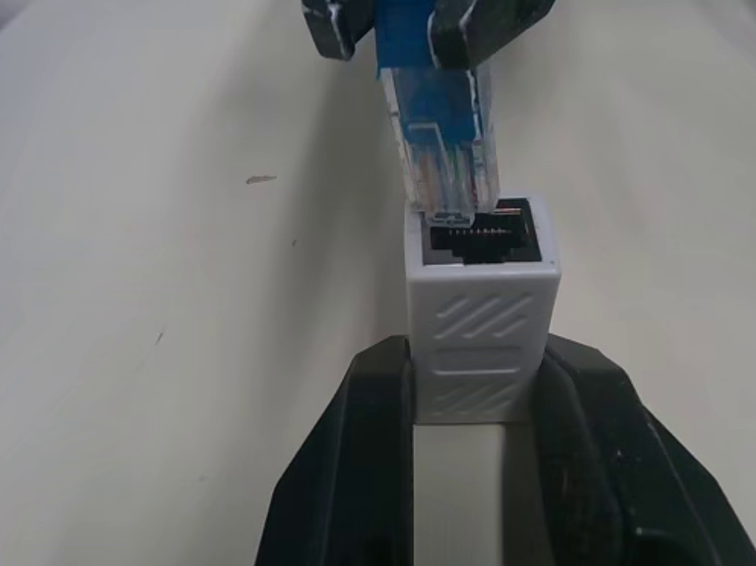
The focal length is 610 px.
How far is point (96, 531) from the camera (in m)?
0.090
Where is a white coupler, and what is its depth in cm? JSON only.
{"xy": [481, 297], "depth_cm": 7.9}
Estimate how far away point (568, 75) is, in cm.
16.4
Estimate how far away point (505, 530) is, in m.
0.088
